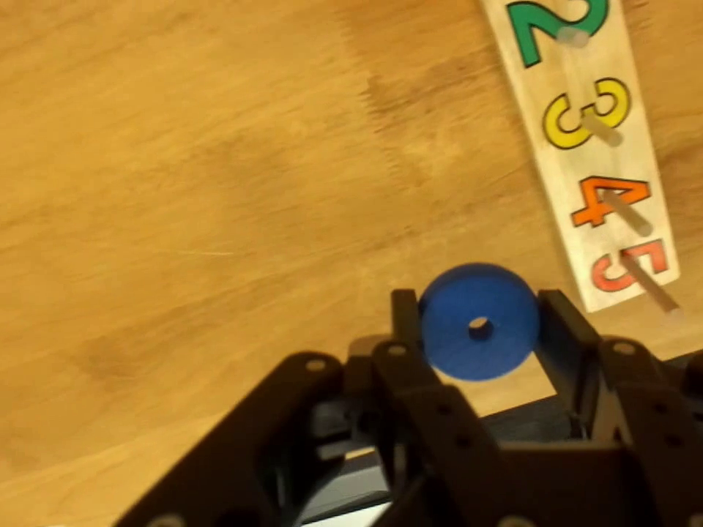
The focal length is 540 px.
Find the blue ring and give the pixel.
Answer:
[481,300]

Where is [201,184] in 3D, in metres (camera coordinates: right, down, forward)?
(-0.073, -0.039, 0.271)

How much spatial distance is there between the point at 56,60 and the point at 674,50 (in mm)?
277

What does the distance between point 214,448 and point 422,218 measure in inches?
7.89

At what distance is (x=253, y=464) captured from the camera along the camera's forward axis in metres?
0.09

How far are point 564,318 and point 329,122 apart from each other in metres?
0.15

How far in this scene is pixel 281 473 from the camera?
95mm

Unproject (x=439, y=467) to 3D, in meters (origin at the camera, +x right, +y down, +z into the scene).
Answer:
(0.013, 0.031, 0.081)

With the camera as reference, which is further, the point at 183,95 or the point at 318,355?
the point at 183,95

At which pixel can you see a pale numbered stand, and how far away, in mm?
(596, 165), 251 mm

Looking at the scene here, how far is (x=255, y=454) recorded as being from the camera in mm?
91

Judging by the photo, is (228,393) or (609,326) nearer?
(609,326)

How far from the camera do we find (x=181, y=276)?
0.29m

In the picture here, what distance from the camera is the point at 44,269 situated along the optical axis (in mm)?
295

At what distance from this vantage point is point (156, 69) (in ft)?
0.81

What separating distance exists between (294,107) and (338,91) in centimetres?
2.2

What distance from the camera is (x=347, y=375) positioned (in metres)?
0.12

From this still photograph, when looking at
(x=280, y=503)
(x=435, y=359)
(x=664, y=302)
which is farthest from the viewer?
(x=664, y=302)

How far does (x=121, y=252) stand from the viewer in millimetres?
289
